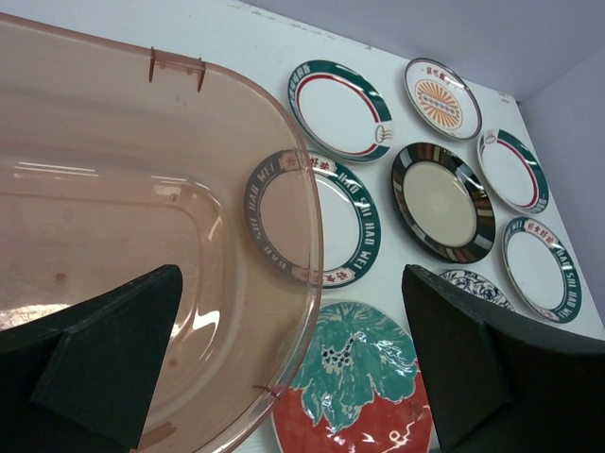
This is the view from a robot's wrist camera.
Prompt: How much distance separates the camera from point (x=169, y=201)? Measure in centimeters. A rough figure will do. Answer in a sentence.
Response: From the lens, point (x=169, y=201) is about 43 centimeters away.

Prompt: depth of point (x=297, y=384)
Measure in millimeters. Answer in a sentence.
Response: The z-distance from the camera to point (x=297, y=384) is 401 millimeters.

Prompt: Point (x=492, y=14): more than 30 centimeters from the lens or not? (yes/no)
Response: Yes

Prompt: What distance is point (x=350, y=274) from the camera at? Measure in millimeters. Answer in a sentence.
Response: Along the camera's viewing axis, point (x=350, y=274) is 481 millimeters out.

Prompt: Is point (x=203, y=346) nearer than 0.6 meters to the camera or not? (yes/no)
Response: Yes

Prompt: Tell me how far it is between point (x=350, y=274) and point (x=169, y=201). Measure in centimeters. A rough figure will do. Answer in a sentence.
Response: Going straight from point (x=350, y=274) to point (x=169, y=201) covers 24 centimeters.

